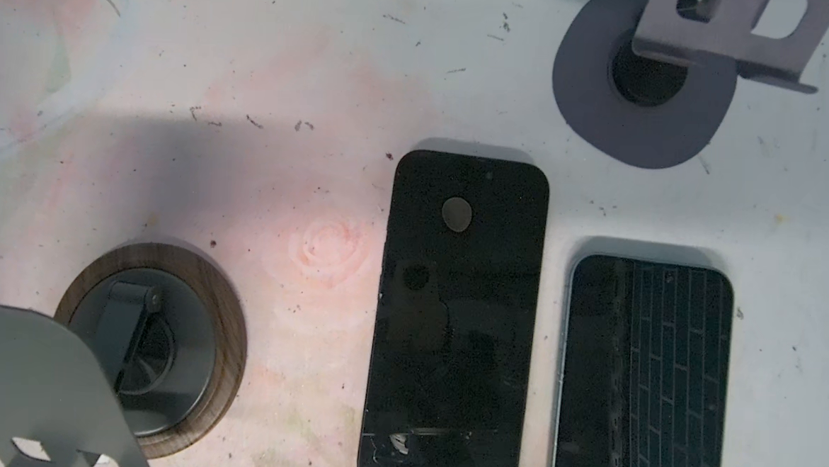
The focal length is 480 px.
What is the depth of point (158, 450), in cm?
22.2
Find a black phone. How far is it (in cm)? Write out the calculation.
Position in the image: (446, 395)
Edges: (375, 320), (532, 340)
Apparent span = √((532 − 375)² + (340 − 320)²) = 158 px
Actual span ≈ 7.2 cm
Depth = focal length × actual span ÷ apparent span = 480 × 7.2 ÷ 158 = 21.9 cm
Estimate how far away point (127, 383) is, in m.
0.217
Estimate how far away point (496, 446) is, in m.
0.216
